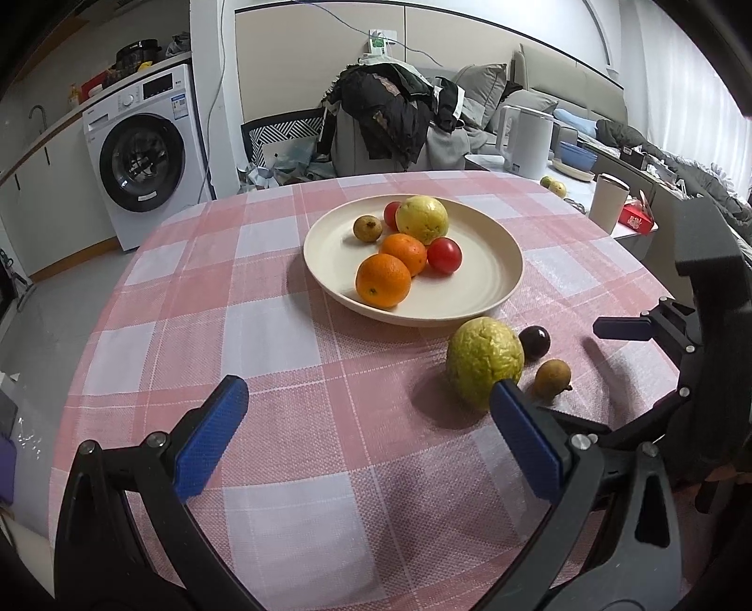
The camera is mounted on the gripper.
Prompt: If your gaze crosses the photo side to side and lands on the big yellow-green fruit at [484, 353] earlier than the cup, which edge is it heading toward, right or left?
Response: right

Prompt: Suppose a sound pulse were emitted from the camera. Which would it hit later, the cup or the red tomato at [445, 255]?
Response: the cup

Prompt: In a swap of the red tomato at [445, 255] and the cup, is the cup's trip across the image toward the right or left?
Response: left

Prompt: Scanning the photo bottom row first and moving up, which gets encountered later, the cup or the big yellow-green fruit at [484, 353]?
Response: the cup

